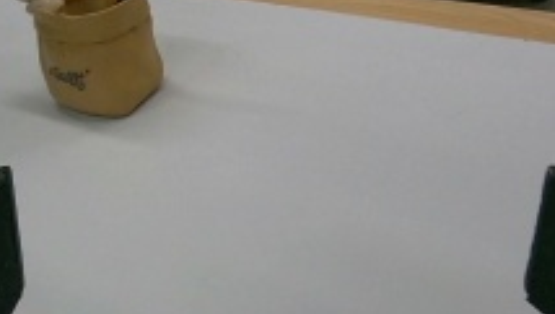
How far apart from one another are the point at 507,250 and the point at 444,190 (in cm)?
4.6

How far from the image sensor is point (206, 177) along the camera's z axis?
324mm

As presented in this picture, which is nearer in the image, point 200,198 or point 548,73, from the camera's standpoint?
point 200,198

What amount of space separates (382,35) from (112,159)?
231 mm

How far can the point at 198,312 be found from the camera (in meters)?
0.251

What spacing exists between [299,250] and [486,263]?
84mm

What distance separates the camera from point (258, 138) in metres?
0.350

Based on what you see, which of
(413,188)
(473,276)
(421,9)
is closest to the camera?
(473,276)

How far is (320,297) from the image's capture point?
0.836 feet

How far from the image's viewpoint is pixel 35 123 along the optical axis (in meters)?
0.382

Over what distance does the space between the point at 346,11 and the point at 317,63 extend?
12.6 centimetres

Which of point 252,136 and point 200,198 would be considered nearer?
point 200,198

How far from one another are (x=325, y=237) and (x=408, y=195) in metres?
0.053

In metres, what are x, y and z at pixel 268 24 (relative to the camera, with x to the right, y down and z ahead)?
(-0.009, -0.112, 0.476)

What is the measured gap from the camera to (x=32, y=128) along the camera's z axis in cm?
37.6

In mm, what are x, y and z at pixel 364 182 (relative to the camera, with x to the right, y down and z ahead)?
(46, 14, 312)

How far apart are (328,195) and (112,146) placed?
0.143 meters

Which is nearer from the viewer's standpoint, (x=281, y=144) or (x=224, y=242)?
(x=224, y=242)

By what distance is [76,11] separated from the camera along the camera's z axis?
0.381 metres

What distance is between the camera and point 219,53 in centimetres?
44.1

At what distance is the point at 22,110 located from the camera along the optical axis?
0.395 metres

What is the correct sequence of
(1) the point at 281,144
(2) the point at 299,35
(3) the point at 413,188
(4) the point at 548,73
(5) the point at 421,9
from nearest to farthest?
(3) the point at 413,188 < (1) the point at 281,144 < (4) the point at 548,73 < (2) the point at 299,35 < (5) the point at 421,9

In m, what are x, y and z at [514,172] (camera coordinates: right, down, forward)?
(0.125, 0.008, 0.312)
